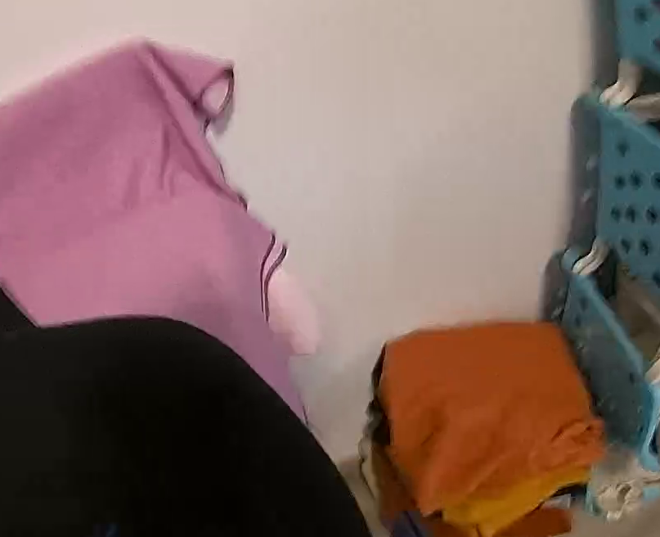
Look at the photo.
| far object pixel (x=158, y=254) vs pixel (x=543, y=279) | pixel (x=543, y=279) |
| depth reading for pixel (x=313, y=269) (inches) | 18.4 |
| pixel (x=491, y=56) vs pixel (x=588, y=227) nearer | pixel (x=491, y=56) |
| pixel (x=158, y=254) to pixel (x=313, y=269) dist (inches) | 9.7 |
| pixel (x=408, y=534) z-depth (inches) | 3.7 |
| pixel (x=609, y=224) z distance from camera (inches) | 18.3 |
